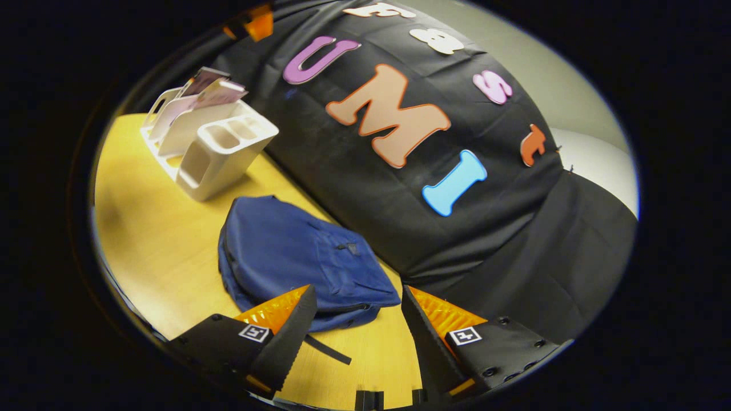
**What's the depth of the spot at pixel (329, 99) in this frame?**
551mm

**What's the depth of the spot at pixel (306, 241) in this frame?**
343mm

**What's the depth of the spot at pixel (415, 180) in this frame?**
681mm

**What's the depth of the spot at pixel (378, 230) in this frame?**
764mm

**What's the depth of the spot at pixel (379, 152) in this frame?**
638mm

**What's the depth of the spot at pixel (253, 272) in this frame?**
197mm

